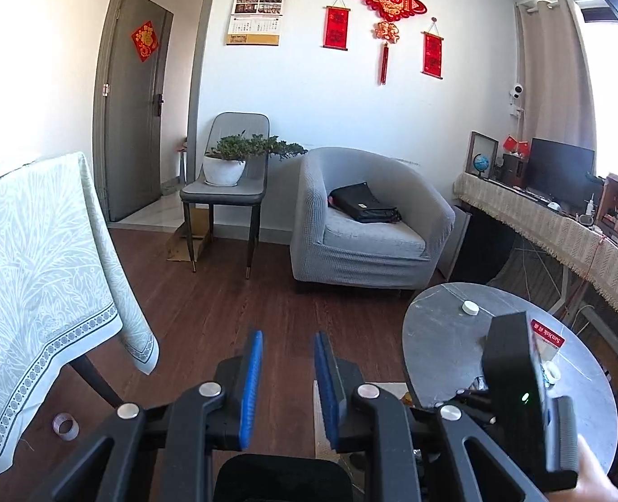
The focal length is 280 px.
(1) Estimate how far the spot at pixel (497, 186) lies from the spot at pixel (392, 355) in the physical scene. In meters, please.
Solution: I get 1.10 meters.
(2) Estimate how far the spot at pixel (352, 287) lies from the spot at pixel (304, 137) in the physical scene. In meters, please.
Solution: I get 0.91 meters.
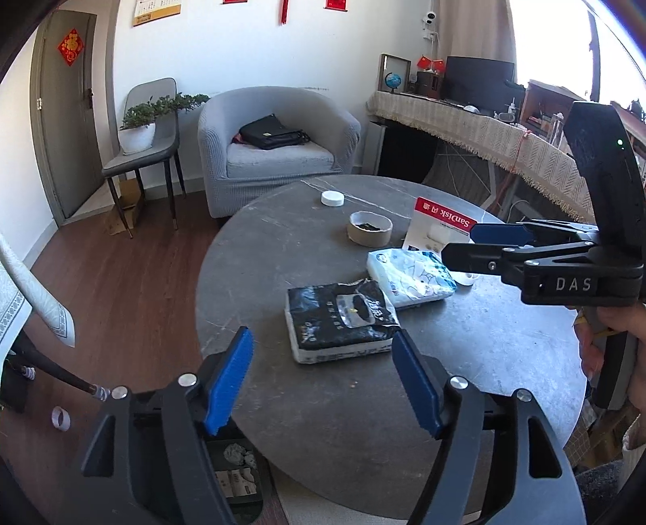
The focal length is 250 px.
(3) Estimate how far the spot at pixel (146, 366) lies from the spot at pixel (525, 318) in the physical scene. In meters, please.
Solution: I get 0.91 meters.
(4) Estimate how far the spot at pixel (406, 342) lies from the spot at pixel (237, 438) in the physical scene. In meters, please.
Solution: I get 0.60 meters.
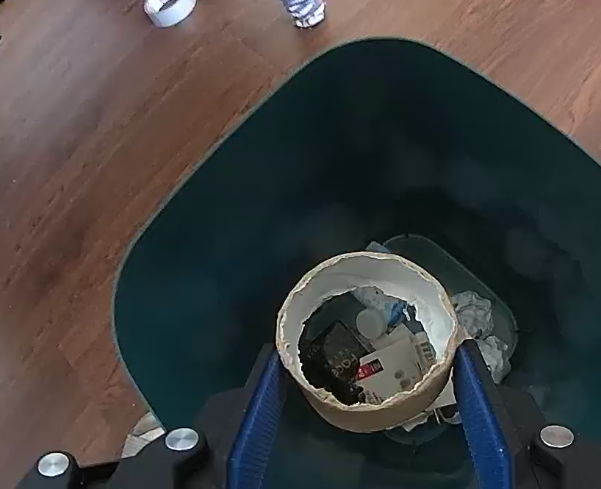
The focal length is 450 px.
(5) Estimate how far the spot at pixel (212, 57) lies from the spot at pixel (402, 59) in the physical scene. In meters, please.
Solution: I get 0.48 meters.
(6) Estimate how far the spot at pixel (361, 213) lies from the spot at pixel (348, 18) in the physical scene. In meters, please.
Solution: I get 0.33 meters.
